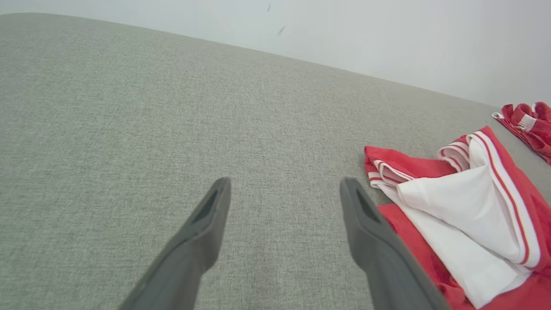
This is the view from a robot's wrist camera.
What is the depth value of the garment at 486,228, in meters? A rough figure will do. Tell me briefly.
The garment at 486,228 has a depth from the camera of 0.21 m.

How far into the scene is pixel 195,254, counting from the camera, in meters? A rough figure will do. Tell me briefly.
In this image, the depth of pixel 195,254 is roughly 0.08 m.

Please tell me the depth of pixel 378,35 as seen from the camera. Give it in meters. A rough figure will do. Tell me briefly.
Seen from the camera, pixel 378,35 lies at a depth of 0.58 m.

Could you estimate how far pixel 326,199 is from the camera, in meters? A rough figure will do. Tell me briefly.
The range from the camera to pixel 326,199 is 0.23 m.

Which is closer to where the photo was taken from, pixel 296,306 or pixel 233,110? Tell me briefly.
Comparing pixel 296,306 with pixel 233,110, the nearer to the camera is pixel 296,306.

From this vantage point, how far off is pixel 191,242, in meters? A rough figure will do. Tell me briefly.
From the viewpoint of this photo, pixel 191,242 is 0.08 m away.

